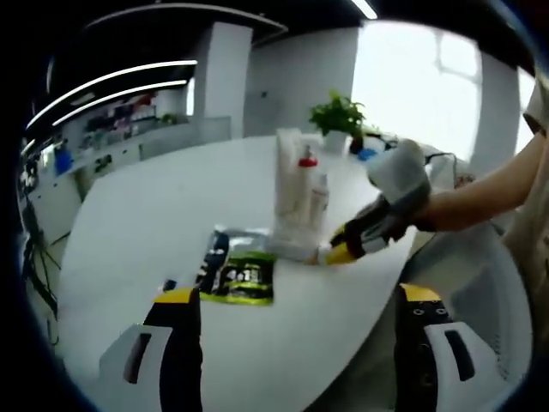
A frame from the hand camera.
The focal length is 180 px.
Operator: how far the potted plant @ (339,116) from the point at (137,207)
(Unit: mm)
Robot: about 1029 mm
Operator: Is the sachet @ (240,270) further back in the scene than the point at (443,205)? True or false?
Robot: true
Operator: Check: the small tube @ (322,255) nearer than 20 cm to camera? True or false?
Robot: false
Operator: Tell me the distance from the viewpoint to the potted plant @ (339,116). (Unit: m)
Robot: about 0.915 m
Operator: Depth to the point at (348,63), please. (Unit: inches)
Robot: about 70.4 in
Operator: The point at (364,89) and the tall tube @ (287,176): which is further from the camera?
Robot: the point at (364,89)
